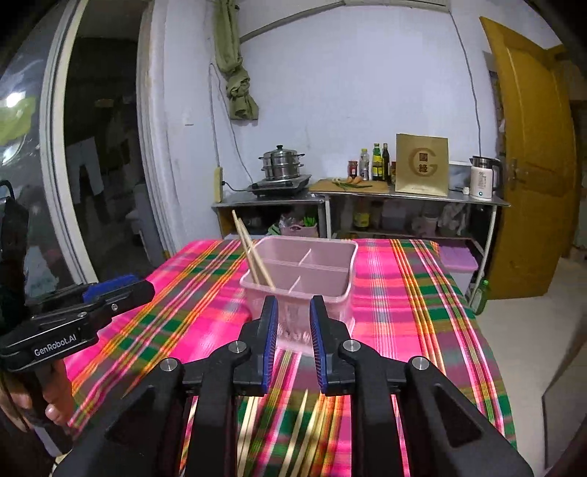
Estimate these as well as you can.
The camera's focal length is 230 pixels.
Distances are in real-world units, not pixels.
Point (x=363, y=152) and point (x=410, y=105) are 0.51 m apart.
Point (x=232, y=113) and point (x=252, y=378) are 1.79 m apart.
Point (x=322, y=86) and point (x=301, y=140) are 0.45 m apart.
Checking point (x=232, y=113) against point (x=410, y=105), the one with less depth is point (x=410, y=105).
